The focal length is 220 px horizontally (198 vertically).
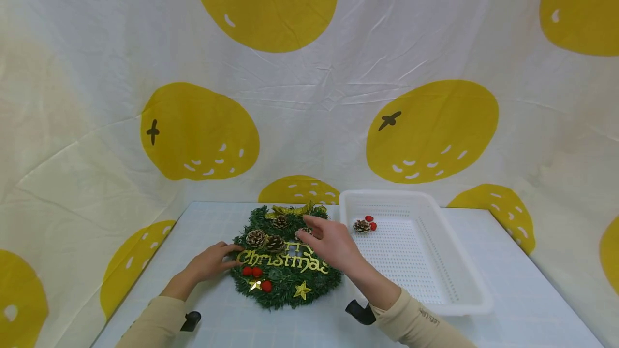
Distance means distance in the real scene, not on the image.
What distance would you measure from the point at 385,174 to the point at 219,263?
511mm

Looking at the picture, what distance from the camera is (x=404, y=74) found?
1.613 ft

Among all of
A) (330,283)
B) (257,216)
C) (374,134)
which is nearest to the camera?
(330,283)

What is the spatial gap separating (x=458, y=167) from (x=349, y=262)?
51.2cm

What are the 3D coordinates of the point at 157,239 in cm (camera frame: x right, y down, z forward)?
(-41.2, 19.9, 60.4)

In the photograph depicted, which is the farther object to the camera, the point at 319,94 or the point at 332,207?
the point at 332,207

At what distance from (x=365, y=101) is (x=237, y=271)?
54.7 cm

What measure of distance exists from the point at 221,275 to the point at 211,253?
0.075 m

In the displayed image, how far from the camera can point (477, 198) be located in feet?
2.341

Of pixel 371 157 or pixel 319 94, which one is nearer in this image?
pixel 319 94

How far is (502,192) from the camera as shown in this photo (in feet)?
2.165

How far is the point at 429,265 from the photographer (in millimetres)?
566

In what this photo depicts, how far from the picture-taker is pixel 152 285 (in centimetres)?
52.4

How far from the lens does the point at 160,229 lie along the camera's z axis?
61.0cm

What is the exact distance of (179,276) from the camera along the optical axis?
438 mm

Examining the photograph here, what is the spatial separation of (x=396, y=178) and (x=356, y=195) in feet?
0.436

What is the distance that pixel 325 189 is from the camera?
727 millimetres

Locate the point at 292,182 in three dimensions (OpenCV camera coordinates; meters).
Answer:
(-0.058, 0.035, 0.716)

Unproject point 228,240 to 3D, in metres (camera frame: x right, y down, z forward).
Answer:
(-0.233, 0.213, 0.638)

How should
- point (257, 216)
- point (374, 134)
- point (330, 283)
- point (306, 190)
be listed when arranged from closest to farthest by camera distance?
point (330, 283) < point (374, 134) < point (257, 216) < point (306, 190)

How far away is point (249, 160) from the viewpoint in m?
0.669

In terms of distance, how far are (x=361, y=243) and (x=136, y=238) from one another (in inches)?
22.61

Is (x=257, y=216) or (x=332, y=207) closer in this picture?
(x=257, y=216)
